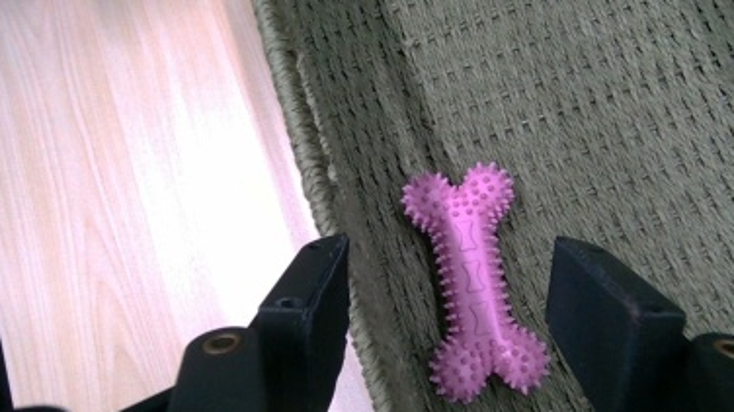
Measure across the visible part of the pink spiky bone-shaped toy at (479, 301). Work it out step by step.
Actual span: about 9.5 cm
Endpoints: (461, 183), (490, 374)
Span in the image = sqrt((490 - 461)^2 + (374 - 183)^2) = 193 px
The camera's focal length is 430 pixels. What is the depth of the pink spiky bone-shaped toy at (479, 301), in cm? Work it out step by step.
Depth = focal length * actual span / span in the image = 430 * 9.5 / 193 = 21.2 cm
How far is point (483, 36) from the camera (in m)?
0.261
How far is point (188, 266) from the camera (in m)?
0.255
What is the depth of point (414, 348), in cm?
23.0
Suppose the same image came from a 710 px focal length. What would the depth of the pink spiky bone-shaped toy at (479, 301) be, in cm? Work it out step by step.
Depth = focal length * actual span / span in the image = 710 * 9.5 / 193 = 34.9 cm
